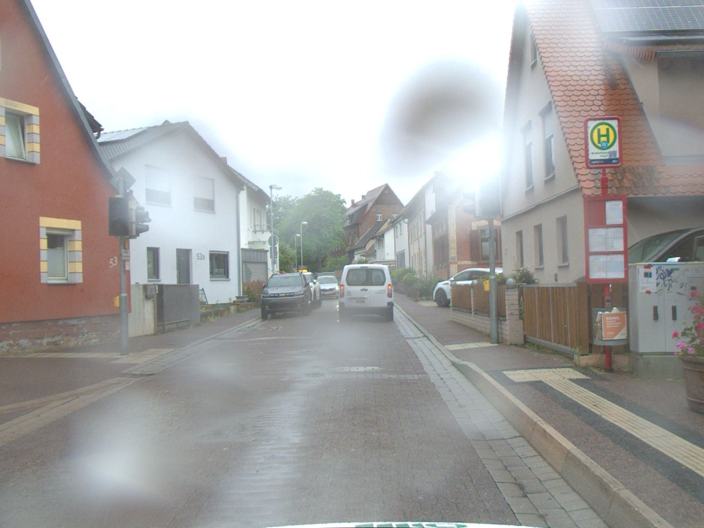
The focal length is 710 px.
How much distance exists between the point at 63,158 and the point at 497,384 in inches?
480

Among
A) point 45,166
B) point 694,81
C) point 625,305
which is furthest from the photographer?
point 45,166

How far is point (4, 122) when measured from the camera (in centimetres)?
1495

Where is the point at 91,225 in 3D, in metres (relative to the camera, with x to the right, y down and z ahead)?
(-6.19, -0.89, 17.10)

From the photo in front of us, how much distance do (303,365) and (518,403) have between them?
539 cm

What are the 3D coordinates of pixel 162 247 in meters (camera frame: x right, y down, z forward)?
(-7.58, -0.63, 28.64)

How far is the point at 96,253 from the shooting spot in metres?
17.2

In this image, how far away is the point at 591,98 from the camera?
14.6 meters

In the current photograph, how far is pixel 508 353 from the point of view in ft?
38.3

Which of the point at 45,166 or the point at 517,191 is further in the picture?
the point at 517,191

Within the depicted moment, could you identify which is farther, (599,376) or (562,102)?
(562,102)

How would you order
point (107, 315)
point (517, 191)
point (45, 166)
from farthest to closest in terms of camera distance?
point (517, 191), point (107, 315), point (45, 166)

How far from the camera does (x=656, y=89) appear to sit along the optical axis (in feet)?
45.1

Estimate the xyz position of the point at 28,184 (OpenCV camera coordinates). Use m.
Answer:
(-6.90, -1.63, 15.40)

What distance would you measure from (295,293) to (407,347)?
12800 millimetres

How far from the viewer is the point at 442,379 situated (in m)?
9.83

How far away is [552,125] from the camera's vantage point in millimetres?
16369

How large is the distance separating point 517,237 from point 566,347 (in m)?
9.27

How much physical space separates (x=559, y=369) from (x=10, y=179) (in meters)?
11.8

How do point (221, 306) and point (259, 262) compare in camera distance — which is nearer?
point (221, 306)

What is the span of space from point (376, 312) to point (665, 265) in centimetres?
1372

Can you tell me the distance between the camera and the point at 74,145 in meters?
16.8

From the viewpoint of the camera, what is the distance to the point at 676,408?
622 centimetres
